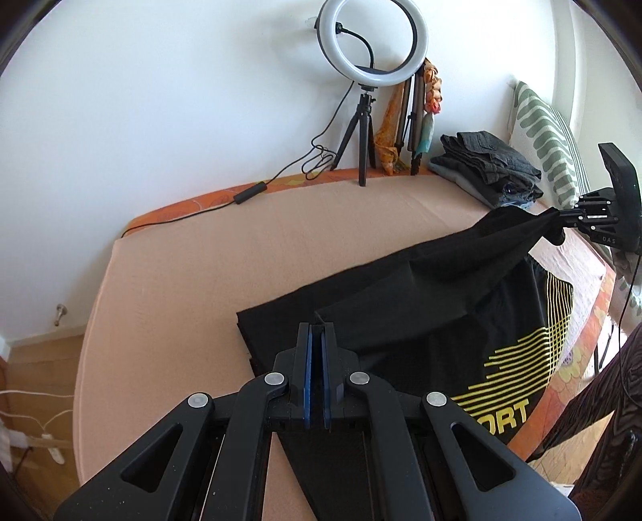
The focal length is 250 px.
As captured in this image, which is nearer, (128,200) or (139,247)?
(139,247)

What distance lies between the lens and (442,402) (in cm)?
6.1

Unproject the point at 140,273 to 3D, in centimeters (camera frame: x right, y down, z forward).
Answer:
(-26.1, 1.2, 29.7)

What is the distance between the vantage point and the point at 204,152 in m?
0.431

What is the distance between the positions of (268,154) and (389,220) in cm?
28.2

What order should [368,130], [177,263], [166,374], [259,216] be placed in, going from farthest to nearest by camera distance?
[368,130] → [259,216] → [177,263] → [166,374]

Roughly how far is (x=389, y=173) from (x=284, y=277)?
414mm

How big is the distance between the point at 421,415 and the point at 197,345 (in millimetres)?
226

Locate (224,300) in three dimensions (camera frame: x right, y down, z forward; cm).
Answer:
(-10.8, 4.0, 26.9)

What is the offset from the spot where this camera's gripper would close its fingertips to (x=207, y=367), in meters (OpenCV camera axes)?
(-0.105, 0.062, 0.075)

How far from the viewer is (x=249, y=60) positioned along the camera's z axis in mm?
355

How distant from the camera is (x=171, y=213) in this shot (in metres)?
0.421

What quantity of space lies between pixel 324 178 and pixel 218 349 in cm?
42.4

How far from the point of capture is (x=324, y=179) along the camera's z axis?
0.522m

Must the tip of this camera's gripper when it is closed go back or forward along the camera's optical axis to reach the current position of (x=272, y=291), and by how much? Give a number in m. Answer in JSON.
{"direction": "forward", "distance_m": 0.153}

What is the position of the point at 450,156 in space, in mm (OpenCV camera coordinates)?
(360, -299, 562)

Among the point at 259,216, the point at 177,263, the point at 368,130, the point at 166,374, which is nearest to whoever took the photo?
the point at 166,374

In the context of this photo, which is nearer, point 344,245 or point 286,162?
point 344,245

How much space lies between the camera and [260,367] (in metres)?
0.203

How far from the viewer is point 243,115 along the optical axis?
1.372ft

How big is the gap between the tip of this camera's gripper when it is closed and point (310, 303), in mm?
133

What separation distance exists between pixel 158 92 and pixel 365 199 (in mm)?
482

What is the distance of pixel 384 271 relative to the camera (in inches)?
11.69

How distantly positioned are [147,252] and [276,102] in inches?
14.80

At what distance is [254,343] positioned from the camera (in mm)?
223

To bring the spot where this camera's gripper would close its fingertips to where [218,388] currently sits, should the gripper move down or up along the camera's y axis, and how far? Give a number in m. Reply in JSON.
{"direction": "down", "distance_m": 0.076}
